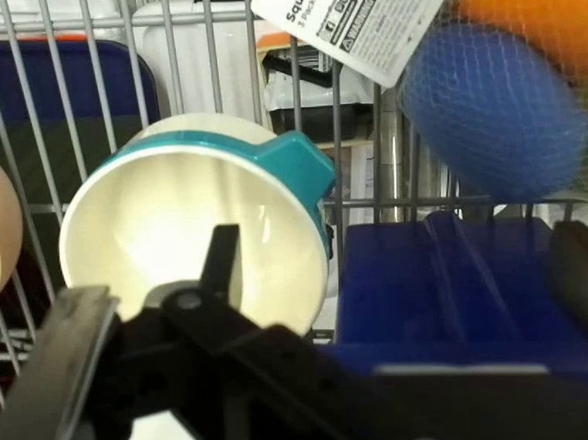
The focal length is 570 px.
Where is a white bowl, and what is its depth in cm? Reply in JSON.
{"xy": [170, 220], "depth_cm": 31.3}
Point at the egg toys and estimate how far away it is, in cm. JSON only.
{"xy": [575, 47], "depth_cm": 21.2}
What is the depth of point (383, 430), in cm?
7.2
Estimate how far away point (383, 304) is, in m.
0.23
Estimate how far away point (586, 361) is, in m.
0.18
